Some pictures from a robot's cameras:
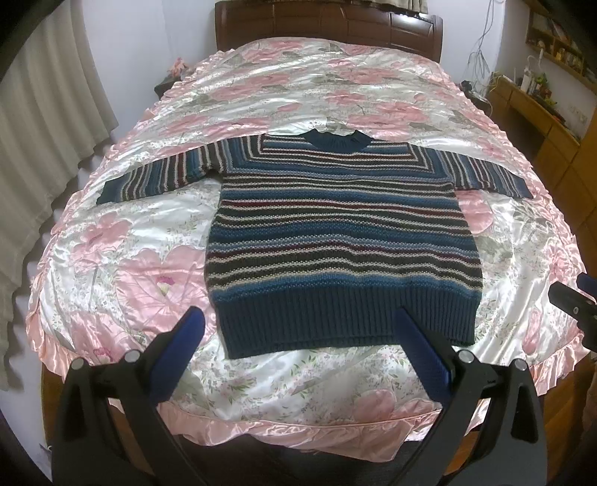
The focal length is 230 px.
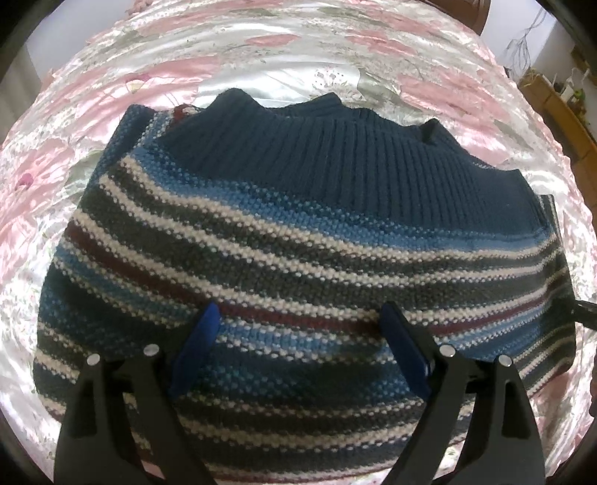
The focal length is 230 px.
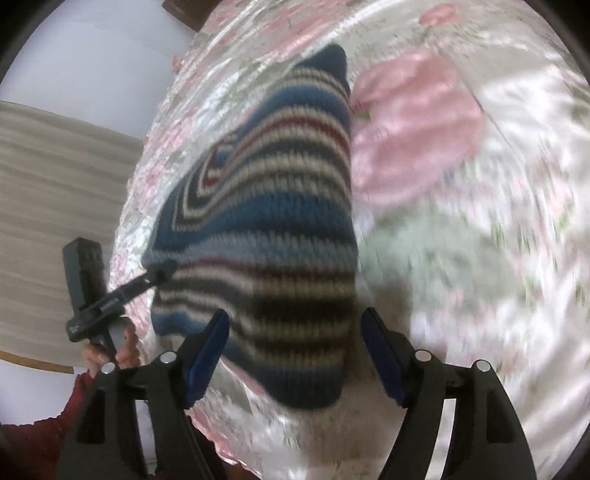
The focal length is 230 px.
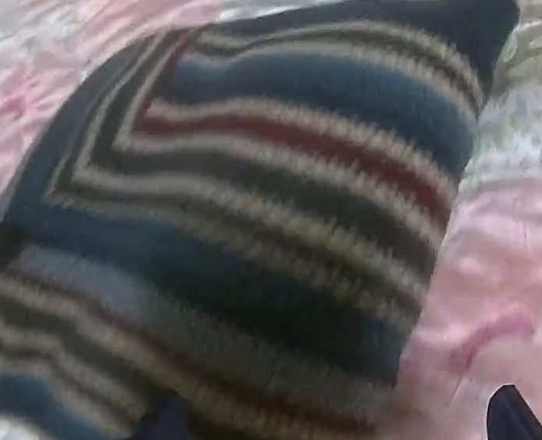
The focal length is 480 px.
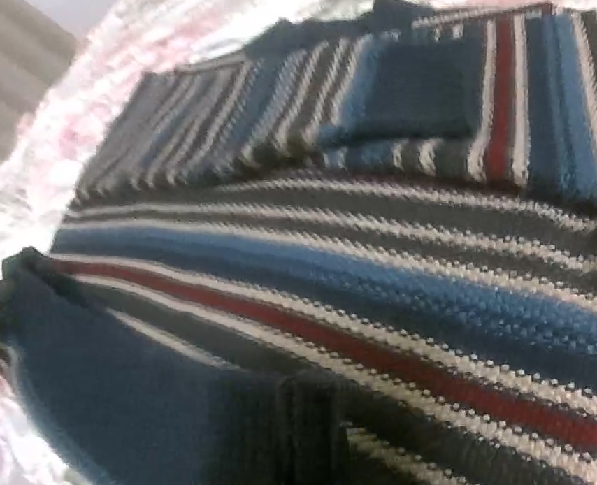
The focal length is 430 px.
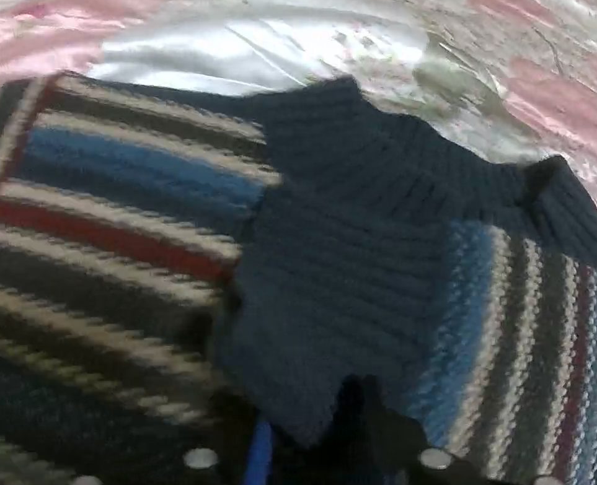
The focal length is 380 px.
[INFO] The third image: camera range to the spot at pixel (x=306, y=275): 11.8 centimeters
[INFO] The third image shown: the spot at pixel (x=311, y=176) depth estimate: 12.4 centimeters
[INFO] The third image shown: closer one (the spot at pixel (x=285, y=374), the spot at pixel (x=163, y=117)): the spot at pixel (x=285, y=374)
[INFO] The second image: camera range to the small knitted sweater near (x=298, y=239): 12.7 centimeters
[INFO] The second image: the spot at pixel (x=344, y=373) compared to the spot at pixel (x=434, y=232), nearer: the spot at pixel (x=344, y=373)
